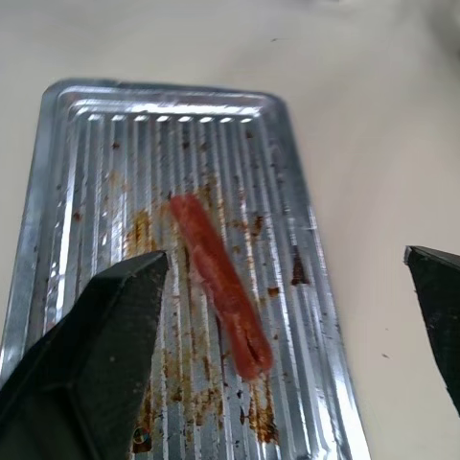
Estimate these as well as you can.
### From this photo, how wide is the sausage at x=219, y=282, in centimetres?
1.7cm.

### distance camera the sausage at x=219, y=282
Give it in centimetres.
17.7cm.

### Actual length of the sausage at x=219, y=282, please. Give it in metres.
0.096m.

